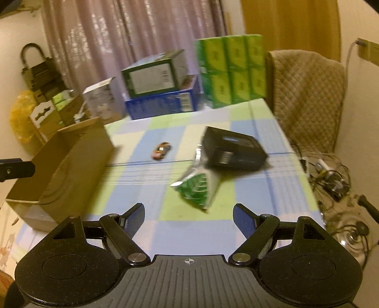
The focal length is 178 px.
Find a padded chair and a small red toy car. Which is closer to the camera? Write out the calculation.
Padded chair: at (307, 99), depth ≈ 64.1 cm
Small red toy car: at (161, 150), depth ≈ 47.5 cm
Comparison: 47.5 < 64.1
Closer: small red toy car
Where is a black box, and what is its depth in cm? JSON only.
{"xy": [233, 149], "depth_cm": 32.8}
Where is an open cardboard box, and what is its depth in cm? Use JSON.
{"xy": [71, 161], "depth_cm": 34.5}
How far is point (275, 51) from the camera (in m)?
0.560
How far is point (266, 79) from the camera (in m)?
0.650
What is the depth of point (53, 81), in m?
1.440
